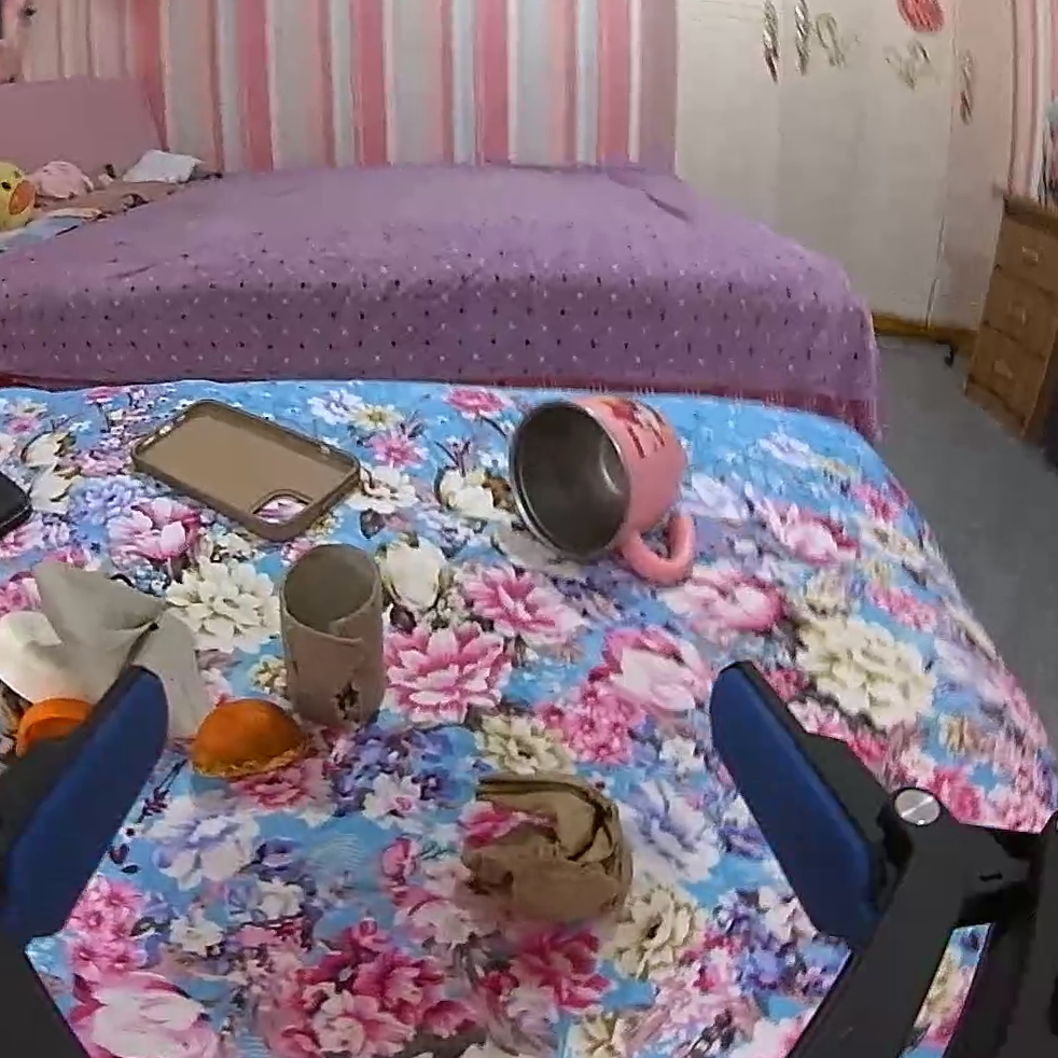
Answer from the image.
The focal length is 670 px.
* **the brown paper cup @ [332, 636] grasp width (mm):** 35
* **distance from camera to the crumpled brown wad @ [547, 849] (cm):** 16
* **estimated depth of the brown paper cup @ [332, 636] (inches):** 8
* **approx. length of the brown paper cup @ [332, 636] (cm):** 7
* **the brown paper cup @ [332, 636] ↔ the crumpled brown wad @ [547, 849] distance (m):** 0.10
